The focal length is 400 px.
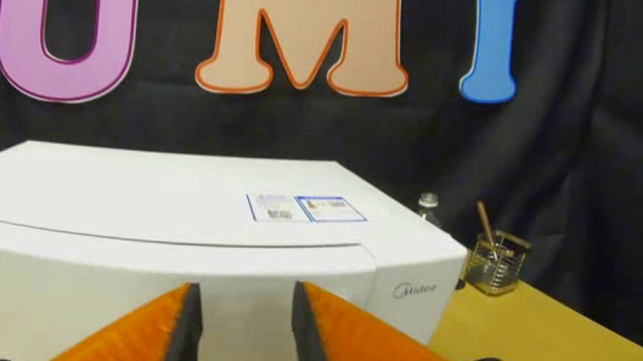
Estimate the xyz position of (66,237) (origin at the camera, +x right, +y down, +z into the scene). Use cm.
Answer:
(-14.0, 4.3, 18.4)

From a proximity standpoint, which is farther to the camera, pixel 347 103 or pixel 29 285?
pixel 347 103

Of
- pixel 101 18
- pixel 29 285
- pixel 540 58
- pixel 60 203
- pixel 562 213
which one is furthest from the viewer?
pixel 562 213

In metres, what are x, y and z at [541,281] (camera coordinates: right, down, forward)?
(0.626, 0.343, 0.937)

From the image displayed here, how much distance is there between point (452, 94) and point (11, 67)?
2.464 feet

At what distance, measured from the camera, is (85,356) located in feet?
0.311

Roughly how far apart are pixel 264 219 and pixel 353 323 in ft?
0.476

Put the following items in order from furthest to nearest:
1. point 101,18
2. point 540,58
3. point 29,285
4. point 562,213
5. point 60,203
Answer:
point 562,213 → point 540,58 → point 101,18 → point 60,203 → point 29,285

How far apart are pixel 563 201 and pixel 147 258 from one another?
992 mm

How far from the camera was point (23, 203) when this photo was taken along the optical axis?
8.26 inches

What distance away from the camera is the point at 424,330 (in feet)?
0.844

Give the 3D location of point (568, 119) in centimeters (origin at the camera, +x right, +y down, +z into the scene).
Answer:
(57.8, -12.2, 75.9)

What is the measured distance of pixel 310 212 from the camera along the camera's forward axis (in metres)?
0.297

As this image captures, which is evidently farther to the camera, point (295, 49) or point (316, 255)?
point (295, 49)

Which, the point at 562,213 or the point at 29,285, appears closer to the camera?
the point at 29,285

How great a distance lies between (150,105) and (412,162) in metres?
0.443

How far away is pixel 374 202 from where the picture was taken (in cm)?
34.3

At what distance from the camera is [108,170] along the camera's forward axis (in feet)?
1.060

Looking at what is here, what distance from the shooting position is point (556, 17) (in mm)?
653

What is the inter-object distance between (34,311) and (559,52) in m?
0.926

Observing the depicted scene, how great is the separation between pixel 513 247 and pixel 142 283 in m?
0.611

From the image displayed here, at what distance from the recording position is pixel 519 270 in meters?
0.608

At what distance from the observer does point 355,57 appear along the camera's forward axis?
1.823 ft
